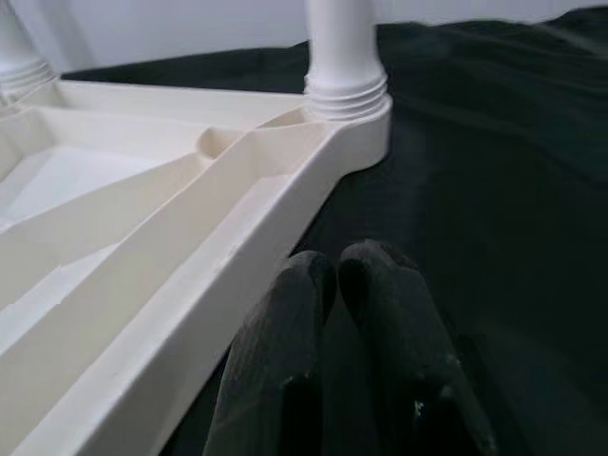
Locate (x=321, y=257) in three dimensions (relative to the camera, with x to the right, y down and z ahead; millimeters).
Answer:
(4, 8, 92)

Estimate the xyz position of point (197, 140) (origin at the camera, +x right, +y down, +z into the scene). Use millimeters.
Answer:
(-64, -49, 231)

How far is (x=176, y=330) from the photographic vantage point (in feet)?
0.423

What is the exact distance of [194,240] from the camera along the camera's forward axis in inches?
7.95

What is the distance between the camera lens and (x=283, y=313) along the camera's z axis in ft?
0.220

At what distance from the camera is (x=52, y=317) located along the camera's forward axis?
13.5 centimetres

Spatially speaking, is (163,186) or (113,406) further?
(163,186)

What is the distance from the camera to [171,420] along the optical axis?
0.128 meters

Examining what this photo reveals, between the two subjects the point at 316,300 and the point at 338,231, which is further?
the point at 338,231

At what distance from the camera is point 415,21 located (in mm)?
354

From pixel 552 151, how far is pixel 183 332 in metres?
0.225

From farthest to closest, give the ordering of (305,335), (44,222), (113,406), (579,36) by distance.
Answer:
(579,36) → (44,222) → (113,406) → (305,335)

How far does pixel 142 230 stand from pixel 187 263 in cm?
3.2

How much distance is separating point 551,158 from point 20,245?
0.934 feet

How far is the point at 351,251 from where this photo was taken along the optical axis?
9.4cm

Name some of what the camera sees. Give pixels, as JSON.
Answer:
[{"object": "leg", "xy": [342, 48]}]

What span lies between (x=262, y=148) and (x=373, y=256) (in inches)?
5.69

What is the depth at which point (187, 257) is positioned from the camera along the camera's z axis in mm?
198
